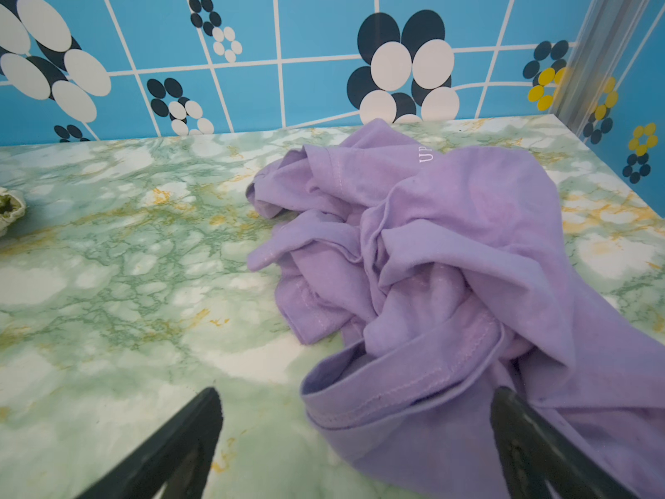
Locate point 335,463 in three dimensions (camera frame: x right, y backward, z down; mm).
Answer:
(2, -144, 101)

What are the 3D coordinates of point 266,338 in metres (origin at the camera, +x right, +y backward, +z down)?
(-0.043, -0.194, 0.056)

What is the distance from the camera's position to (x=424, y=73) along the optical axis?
1.211 feet

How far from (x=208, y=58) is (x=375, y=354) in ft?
1.41

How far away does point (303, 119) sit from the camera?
428mm

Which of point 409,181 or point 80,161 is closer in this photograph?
point 409,181

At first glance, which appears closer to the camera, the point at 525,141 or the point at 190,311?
the point at 190,311

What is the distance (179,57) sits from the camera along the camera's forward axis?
1.273 ft

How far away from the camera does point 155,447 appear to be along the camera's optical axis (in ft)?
0.23

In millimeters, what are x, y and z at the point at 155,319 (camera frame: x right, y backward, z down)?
(-128, -216, 48)

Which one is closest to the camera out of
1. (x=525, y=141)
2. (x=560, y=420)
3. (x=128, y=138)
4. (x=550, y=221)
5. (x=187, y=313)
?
(x=560, y=420)

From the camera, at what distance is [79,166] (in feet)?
1.26

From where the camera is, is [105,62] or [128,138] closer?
[105,62]

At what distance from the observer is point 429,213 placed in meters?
0.17

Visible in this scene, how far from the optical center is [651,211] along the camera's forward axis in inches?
8.76

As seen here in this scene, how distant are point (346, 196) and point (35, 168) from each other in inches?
17.48

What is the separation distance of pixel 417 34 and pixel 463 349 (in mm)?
373

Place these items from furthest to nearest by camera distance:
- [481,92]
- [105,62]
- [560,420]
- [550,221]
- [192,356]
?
[105,62] → [481,92] → [192,356] → [550,221] → [560,420]

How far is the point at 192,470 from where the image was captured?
3.33 inches

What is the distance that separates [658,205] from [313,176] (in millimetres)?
362

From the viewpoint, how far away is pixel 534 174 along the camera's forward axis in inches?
6.89

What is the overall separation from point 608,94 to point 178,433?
0.51m

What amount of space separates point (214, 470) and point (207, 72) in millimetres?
433
